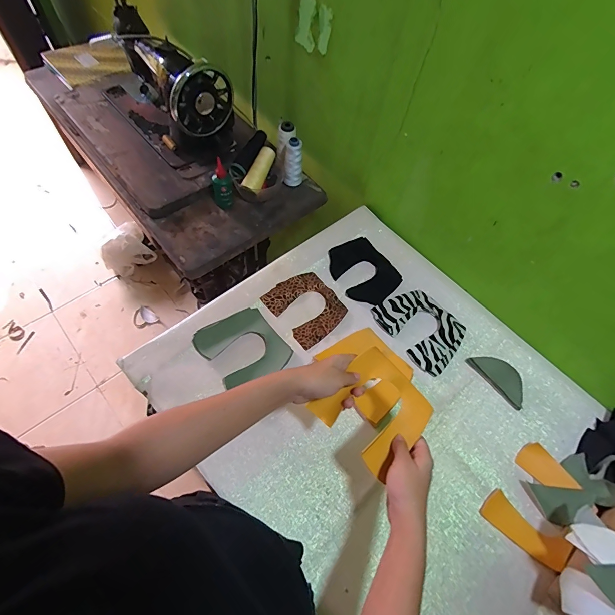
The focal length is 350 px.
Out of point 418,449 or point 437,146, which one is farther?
point 437,146

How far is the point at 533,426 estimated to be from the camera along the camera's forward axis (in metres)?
0.614

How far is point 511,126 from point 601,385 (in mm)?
477

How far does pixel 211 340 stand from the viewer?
63.6cm

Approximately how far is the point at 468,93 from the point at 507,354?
1.528 ft

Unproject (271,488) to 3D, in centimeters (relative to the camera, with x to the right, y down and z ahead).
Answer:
(-5.6, 27.6, 54.2)

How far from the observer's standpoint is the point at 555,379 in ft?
2.211

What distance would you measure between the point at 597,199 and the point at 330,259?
44.0cm

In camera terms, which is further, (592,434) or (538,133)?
(592,434)

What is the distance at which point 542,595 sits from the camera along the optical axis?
0.497 metres

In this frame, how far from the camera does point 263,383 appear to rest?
422 mm

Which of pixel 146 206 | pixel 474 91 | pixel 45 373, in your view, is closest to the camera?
pixel 474 91

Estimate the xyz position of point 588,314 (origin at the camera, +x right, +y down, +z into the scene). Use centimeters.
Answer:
(46.6, 1.1, 58.7)

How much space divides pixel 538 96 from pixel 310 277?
451 mm

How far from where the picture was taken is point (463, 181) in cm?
62.8

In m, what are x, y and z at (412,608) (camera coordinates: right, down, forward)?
(0.101, 0.289, 0.340)

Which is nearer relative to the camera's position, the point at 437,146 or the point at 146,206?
the point at 437,146

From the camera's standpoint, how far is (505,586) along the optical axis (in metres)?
0.500

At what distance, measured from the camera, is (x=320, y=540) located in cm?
51.2

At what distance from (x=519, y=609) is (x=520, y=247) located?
1.755ft

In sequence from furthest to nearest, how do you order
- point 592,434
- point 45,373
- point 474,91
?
point 45,373 → point 592,434 → point 474,91

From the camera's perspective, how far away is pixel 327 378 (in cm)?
44.7

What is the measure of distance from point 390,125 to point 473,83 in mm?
173
